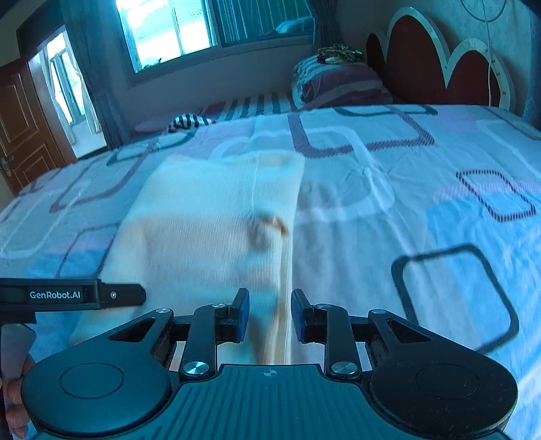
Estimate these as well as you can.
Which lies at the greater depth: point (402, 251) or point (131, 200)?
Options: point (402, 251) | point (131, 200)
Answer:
point (131, 200)
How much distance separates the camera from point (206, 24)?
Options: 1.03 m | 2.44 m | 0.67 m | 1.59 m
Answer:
1.59 m
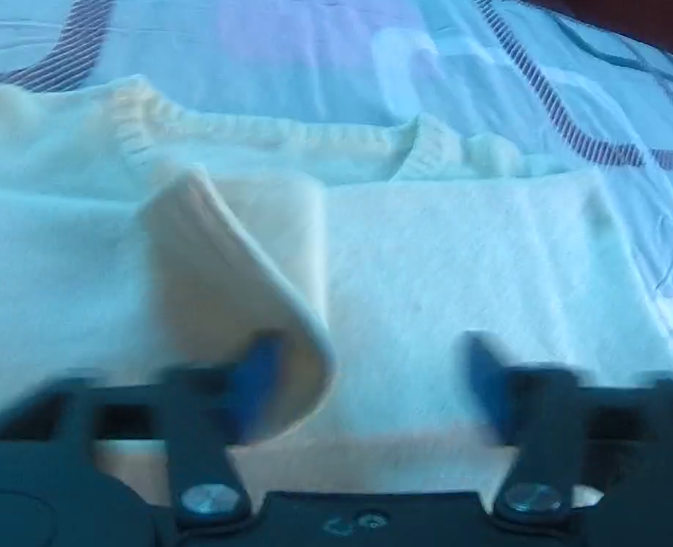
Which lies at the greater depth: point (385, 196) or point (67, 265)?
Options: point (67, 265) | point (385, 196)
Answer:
point (385, 196)
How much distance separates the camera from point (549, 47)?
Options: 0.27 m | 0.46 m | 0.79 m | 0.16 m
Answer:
0.46 m
